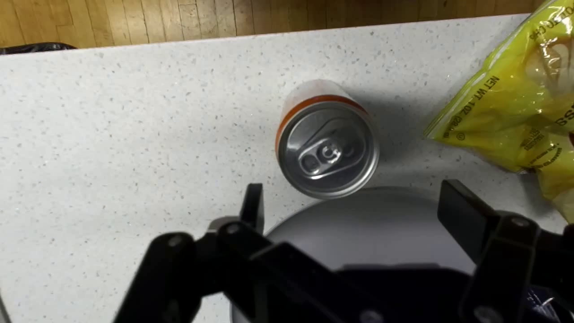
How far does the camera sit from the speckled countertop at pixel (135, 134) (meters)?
0.276 meters
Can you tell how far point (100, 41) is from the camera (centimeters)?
108.4 centimeters
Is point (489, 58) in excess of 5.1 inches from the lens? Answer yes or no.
Yes
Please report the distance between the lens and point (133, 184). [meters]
0.289 meters
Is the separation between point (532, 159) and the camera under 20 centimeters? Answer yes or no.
No
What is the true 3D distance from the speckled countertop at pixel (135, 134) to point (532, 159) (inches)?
12.6 inches
